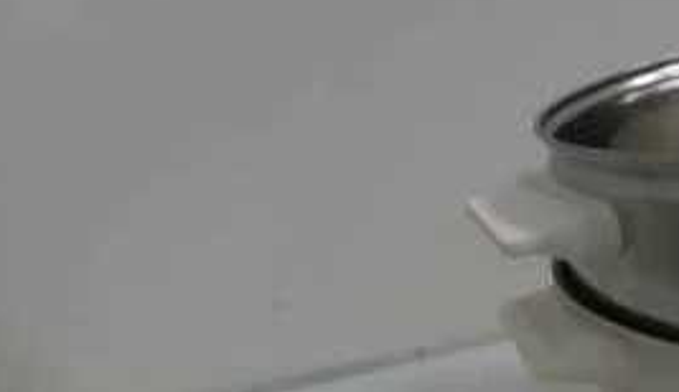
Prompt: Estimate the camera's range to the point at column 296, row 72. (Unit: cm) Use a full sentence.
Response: The distance from the camera to the point at column 296, row 72 is 65.8 cm.

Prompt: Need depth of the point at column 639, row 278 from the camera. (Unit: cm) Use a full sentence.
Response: The estimated depth of the point at column 639, row 278 from the camera is 33.9 cm.

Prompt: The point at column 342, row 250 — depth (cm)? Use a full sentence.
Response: Along the camera's viewing axis, the point at column 342, row 250 is 69.1 cm out.

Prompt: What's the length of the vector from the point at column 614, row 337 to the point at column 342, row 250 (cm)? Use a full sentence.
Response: A string stretched from the point at column 614, row 337 to the point at column 342, row 250 would measure 35.5 cm.

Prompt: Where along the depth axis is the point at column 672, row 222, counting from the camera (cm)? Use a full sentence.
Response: The camera is separated from the point at column 672, row 222 by 31.4 cm.

